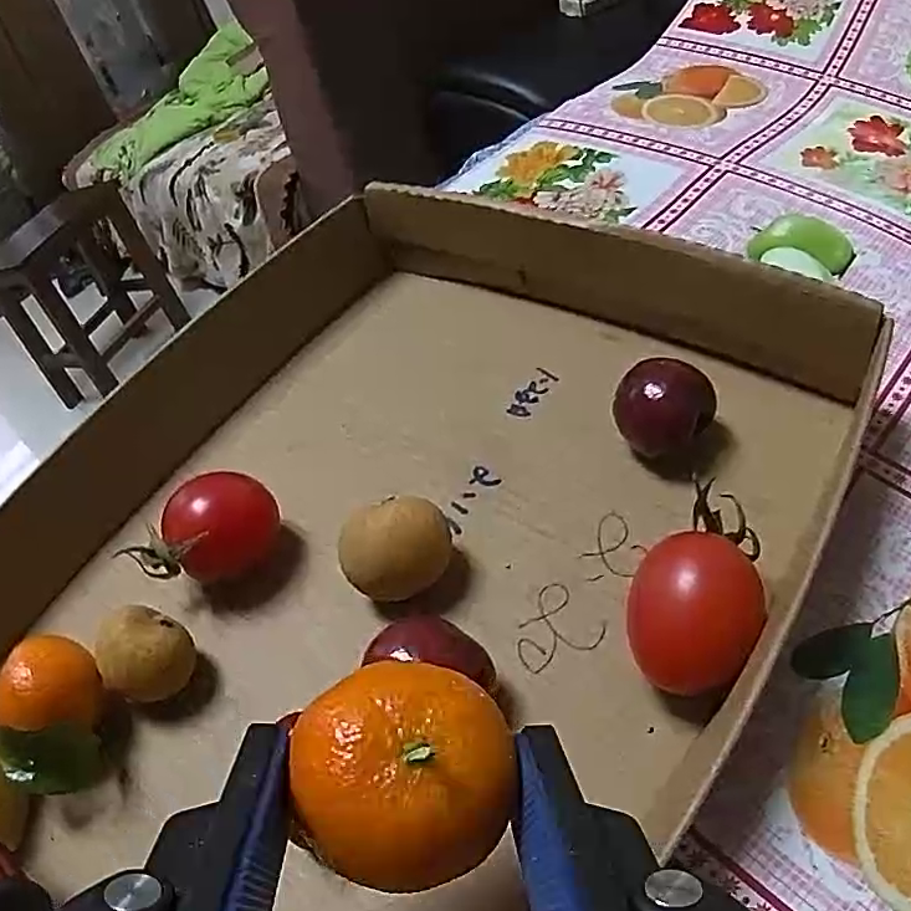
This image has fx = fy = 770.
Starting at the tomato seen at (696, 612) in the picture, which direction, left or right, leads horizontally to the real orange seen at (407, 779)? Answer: left
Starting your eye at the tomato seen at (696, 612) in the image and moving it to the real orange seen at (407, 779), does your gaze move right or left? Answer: left
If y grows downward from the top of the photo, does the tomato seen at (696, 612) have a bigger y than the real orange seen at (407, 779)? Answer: no
